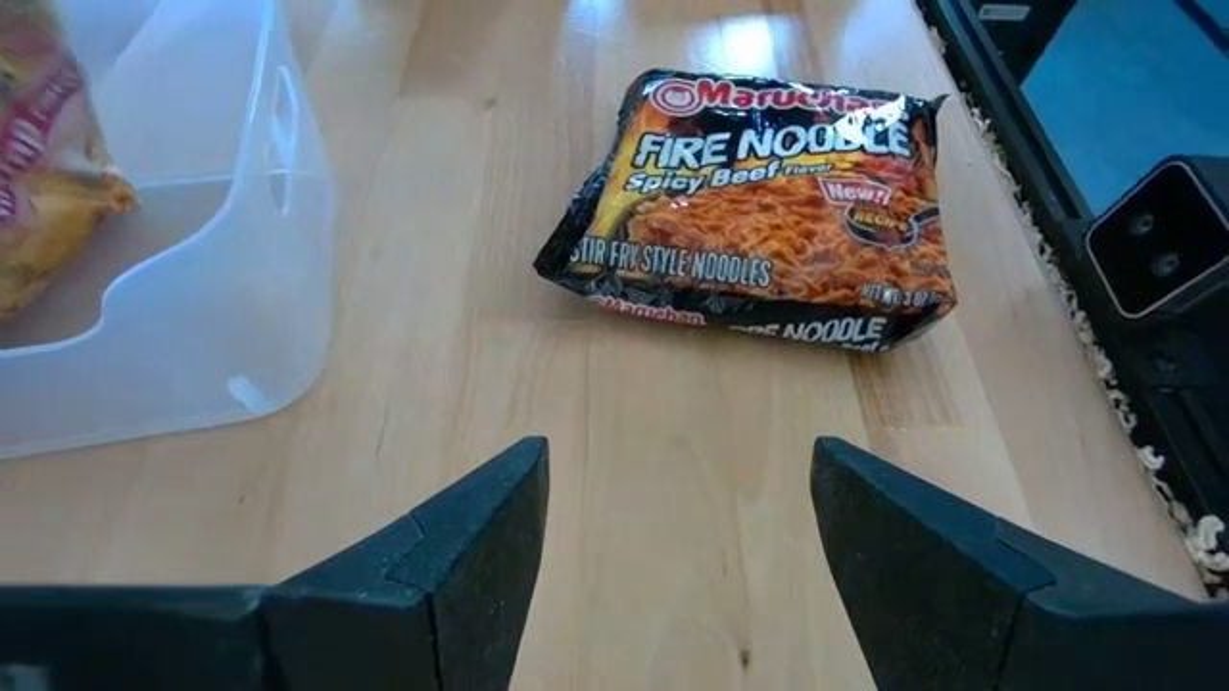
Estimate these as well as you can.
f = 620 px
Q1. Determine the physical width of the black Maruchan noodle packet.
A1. About 126mm

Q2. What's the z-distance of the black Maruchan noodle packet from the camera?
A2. About 213mm

